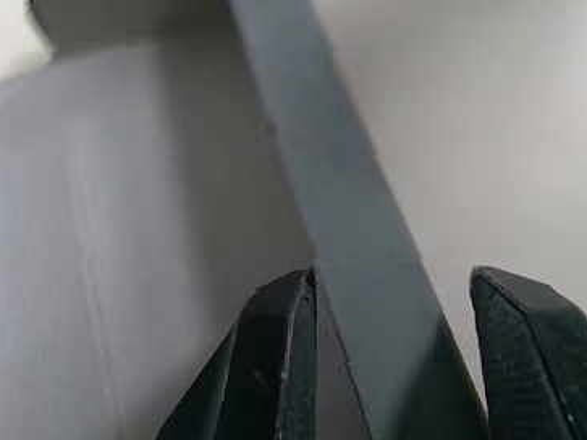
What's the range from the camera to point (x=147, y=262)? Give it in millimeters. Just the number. 125
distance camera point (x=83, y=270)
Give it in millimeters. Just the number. 126
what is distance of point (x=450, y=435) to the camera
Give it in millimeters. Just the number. 82
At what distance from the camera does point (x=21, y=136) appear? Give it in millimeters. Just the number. 148
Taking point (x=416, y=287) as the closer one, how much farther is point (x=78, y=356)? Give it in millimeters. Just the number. 22
